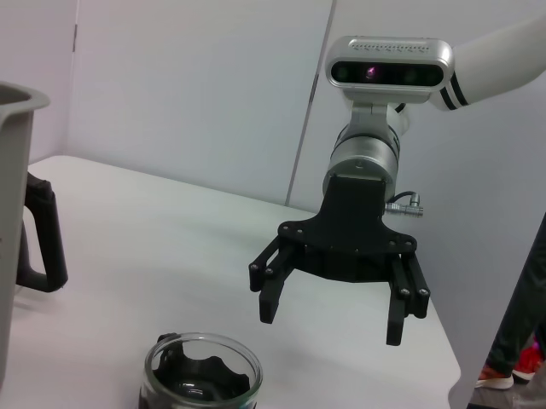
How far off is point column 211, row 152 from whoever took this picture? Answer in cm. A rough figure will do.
86 centimetres
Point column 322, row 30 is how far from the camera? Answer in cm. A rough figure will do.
78 centimetres
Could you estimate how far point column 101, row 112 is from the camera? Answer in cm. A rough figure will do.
86 centimetres
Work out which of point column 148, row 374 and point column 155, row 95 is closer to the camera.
point column 148, row 374
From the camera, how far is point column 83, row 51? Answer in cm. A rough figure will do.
83 centimetres
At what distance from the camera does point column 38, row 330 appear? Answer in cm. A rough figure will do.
41 centimetres
